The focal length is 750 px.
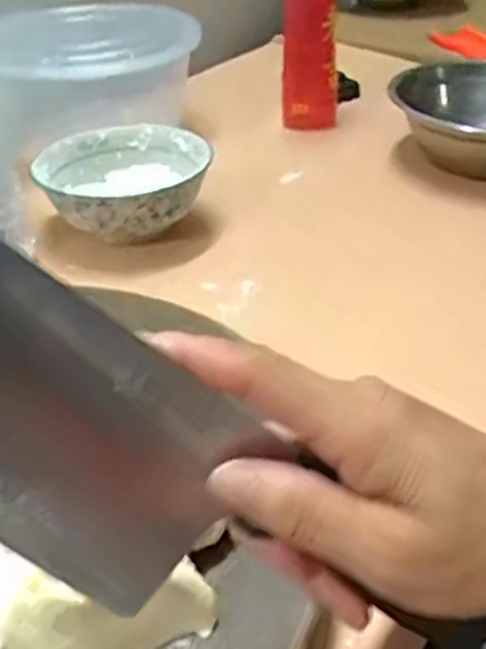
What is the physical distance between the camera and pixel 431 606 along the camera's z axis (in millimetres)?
213

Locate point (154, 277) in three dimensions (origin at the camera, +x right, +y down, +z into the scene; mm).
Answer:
(-75, -40, 635)

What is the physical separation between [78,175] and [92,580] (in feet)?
1.622

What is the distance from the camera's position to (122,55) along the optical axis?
0.717 metres

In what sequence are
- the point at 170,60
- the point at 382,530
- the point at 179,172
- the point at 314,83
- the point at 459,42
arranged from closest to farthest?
the point at 382,530, the point at 179,172, the point at 170,60, the point at 314,83, the point at 459,42

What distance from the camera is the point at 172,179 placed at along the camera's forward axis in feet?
2.202

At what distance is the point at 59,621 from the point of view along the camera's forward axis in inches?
10.73

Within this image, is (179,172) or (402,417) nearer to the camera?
(402,417)

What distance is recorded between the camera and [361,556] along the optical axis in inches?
8.24

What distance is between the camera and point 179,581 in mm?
291

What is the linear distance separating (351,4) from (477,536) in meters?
1.303

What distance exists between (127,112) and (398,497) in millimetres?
632

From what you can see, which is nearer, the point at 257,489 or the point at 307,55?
the point at 257,489

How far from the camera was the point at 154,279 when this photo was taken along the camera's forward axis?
633mm

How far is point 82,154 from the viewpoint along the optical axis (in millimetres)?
679

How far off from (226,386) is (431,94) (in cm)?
63.7

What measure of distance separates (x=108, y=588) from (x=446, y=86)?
2.213 feet

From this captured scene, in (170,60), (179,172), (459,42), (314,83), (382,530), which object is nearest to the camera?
(382,530)

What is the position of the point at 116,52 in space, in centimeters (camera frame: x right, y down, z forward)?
(-12.2, -26.2, 71.8)

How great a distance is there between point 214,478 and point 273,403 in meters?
0.029

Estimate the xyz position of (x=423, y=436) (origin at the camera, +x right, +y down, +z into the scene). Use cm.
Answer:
(5.1, 3.1, 21.1)

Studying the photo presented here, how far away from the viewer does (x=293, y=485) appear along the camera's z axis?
0.217 m

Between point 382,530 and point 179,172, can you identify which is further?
point 179,172
